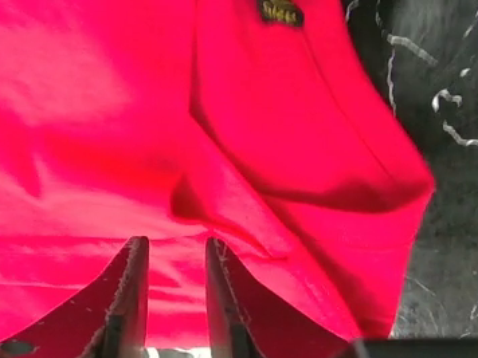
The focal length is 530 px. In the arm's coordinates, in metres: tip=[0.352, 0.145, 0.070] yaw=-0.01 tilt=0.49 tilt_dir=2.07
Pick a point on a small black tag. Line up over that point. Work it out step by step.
Small black tag: at (278, 0)
Going straight down, the gripper lands at: (211, 177)
Offset right in the picture: about 0.020 m
Offset up in the picture: about 0.064 m
Picture right, in the arm's axes = (cos(yaw), sin(yaw)) = (cos(-0.01), sin(-0.01)) = (1.000, -0.010)
Picture up, in the arm's axes = (-sin(yaw), cos(yaw)) = (0.010, 1.000)
Move = offset right * picture right + offset up * picture up = 0.020 * (1.000, -0.010) + 0.064 * (0.010, 1.000) = (0.021, 0.064) m
New position = tip + move = (0.352, 0.145) + (0.021, 0.064) = (0.373, 0.209) m
Length of the move = sqrt(0.021^2 + 0.064^2) = 0.067 m
Lined up already (within 0.02 m)? 0.067 >= 0.02, so no
